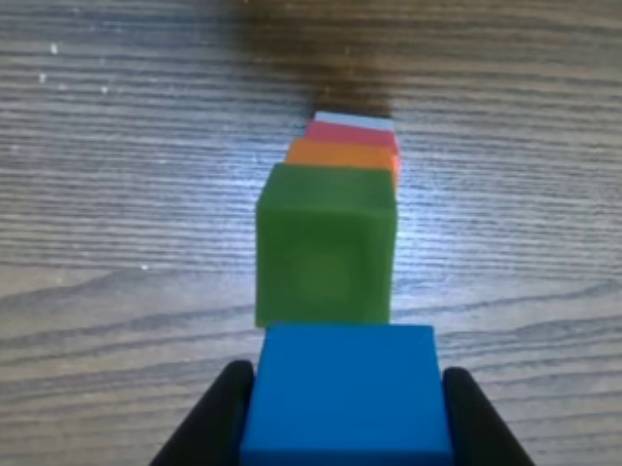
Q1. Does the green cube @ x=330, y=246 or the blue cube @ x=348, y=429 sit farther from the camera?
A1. I think the green cube.

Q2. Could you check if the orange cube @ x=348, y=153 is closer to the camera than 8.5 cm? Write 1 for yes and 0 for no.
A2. 0

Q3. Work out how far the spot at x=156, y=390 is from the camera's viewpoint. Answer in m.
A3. 0.258 m.

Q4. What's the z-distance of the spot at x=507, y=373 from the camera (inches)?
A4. 9.7 in, roughly.

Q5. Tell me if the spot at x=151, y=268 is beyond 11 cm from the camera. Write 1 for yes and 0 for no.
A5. 1

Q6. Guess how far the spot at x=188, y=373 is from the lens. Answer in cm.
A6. It's about 25.4 cm away.

